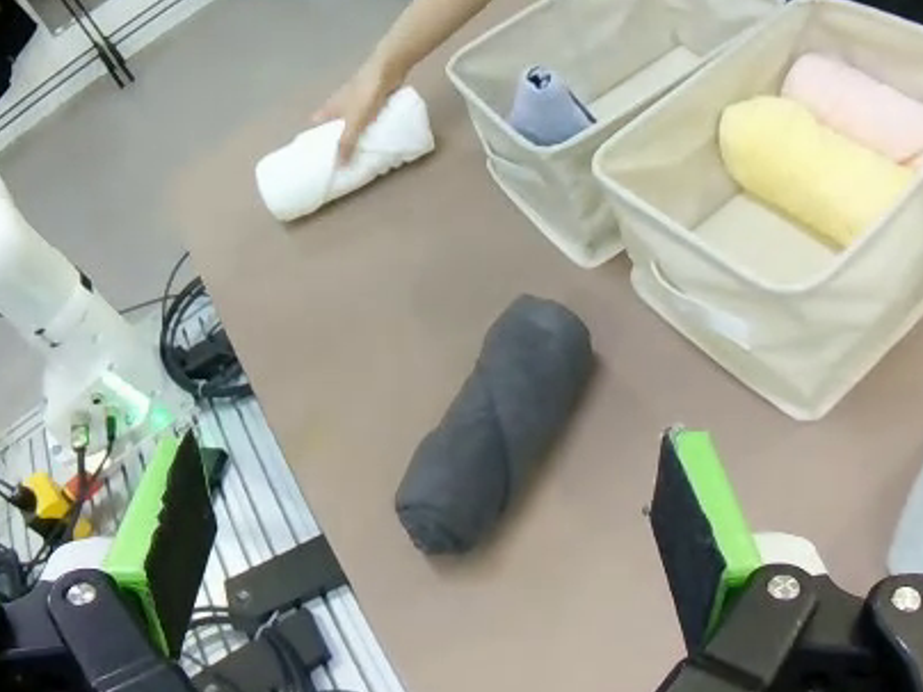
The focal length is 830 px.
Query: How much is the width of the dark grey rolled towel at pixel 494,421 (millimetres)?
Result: The real-world width of the dark grey rolled towel at pixel 494,421 is close to 81 mm.
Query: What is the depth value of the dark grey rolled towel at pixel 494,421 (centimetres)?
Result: Looking through the camera, the dark grey rolled towel at pixel 494,421 is about 57.8 cm away.
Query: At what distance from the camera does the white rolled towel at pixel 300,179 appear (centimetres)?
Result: The white rolled towel at pixel 300,179 appears at a camera distance of 93.6 cm.
